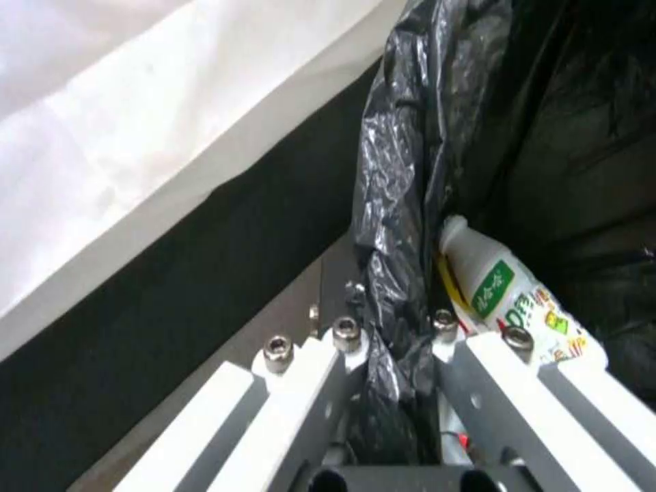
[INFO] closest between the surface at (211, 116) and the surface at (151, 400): the surface at (211, 116)
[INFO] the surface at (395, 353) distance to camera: 96 millimetres
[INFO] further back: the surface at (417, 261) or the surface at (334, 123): the surface at (334, 123)
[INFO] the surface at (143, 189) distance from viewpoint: 125 millimetres
